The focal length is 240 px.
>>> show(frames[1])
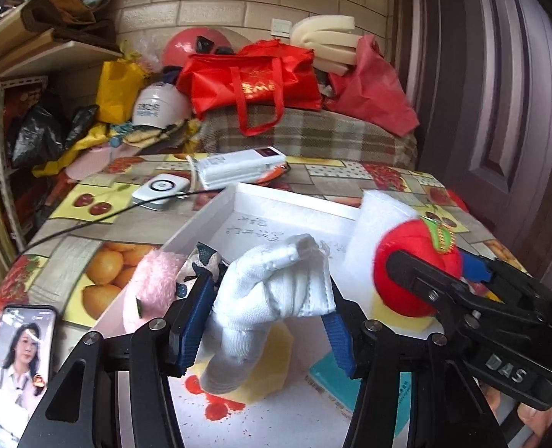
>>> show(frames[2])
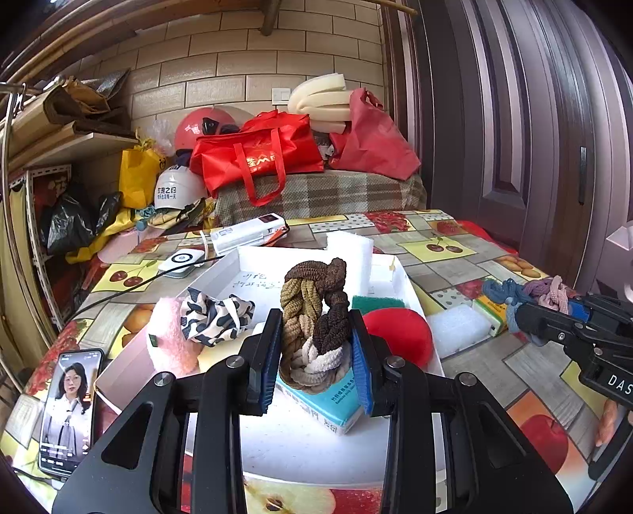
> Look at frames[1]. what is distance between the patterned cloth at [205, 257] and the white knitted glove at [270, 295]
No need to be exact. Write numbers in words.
Two inches
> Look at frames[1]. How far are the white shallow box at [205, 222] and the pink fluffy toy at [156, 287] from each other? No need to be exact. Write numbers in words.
Five inches
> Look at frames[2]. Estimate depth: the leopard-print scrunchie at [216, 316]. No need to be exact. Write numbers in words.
Seven inches
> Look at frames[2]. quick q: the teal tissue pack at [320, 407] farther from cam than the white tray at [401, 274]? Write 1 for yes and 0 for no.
0
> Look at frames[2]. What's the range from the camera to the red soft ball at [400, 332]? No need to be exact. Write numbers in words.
Six inches
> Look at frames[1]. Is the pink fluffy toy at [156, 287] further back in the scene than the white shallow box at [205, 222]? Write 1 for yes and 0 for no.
0
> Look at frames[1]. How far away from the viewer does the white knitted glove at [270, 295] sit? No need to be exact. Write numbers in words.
Three inches
